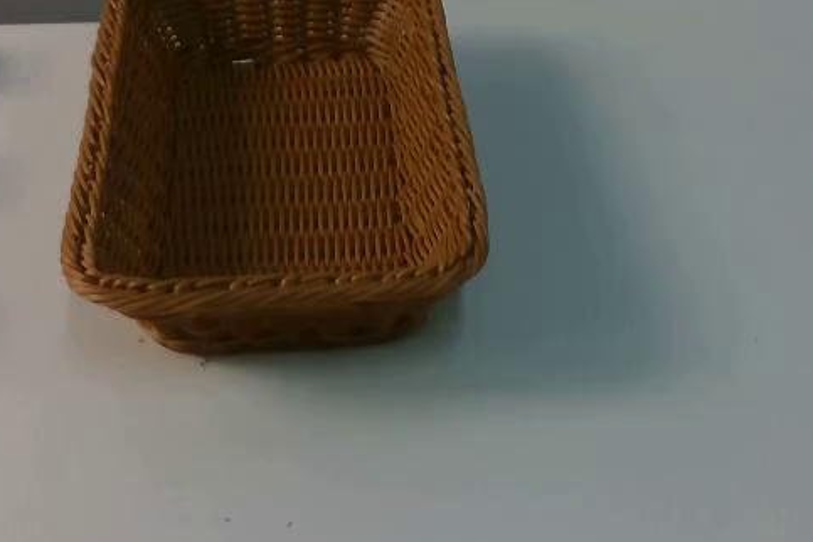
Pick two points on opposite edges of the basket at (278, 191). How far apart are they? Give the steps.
Physical size ≈ 19.5 cm
Opposite edges: (80, 157), (472, 151)
Size in the image = √((472 − 80)² + (157 − 151)²) = 392 px
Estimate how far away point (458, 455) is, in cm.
47.7
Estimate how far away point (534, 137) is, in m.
0.638
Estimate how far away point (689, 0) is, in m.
0.745
